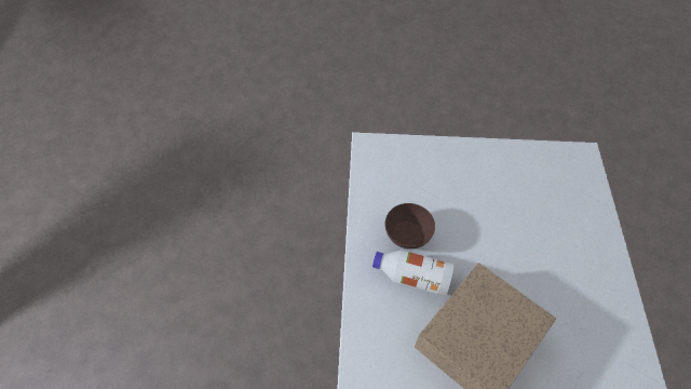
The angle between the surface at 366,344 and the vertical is 90 degrees.
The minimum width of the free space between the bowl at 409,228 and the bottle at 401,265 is 0.7 cm.
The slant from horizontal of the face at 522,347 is 0 degrees.
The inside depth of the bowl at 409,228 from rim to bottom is 3.7 cm.
